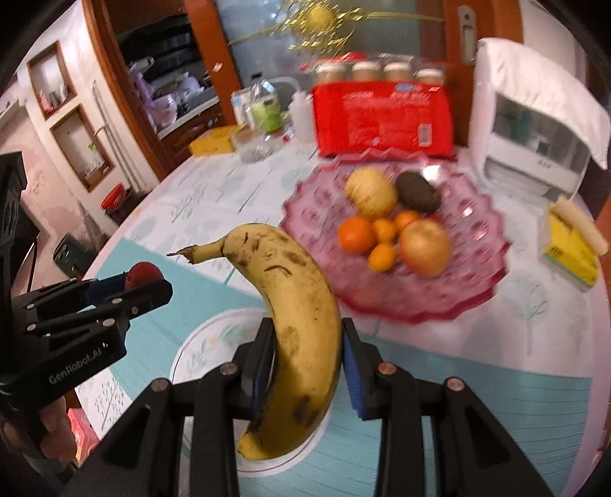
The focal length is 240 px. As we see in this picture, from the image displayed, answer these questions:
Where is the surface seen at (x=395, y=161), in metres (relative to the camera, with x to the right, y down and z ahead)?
(0.137, -0.157, 0.320)

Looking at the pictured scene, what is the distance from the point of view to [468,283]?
0.20 meters

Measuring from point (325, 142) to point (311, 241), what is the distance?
0.871 feet

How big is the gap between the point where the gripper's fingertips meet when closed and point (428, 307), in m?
0.12

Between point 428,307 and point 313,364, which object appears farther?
point 428,307

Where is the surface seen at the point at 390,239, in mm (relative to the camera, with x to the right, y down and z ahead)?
(104, -29, 276)

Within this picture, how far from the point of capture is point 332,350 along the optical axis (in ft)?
0.32

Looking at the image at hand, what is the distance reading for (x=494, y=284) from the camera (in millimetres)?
165

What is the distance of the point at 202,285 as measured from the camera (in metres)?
0.32

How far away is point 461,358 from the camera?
0.20 metres

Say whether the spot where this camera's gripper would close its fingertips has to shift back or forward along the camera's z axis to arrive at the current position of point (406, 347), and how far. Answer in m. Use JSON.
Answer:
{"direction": "forward", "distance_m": 0.090}

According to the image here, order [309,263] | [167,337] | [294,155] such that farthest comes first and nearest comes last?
[294,155], [167,337], [309,263]

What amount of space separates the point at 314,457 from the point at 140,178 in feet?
5.84

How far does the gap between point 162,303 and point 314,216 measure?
0.21m

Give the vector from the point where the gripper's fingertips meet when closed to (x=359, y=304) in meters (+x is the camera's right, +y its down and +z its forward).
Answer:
(0.042, -0.002, 0.055)

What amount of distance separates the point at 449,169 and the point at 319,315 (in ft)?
1.03

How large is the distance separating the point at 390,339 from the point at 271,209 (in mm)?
278

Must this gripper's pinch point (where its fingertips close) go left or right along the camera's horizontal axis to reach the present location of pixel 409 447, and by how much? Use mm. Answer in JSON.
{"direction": "right", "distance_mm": 26}

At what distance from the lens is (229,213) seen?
1.332 ft

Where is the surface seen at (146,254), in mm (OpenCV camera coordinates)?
(-325, -16, 392)

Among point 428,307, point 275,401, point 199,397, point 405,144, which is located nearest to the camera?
point 199,397

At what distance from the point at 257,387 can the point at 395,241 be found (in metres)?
0.25

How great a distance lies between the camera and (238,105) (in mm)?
587

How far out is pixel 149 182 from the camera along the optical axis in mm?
1263

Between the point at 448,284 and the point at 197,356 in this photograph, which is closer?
the point at 448,284

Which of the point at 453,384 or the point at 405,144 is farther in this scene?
the point at 405,144

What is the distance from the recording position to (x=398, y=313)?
0.17 meters
